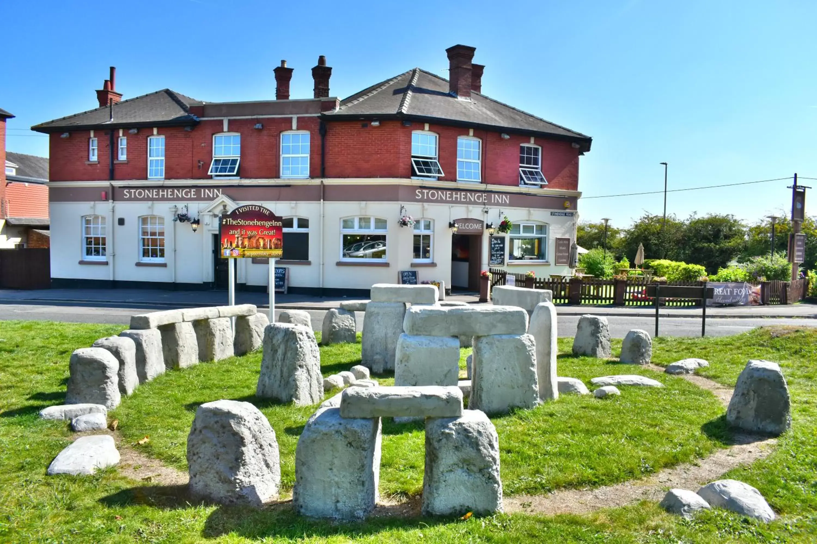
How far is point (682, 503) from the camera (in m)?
4.50
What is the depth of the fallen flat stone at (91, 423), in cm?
636.7
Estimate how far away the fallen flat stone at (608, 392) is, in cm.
756.6
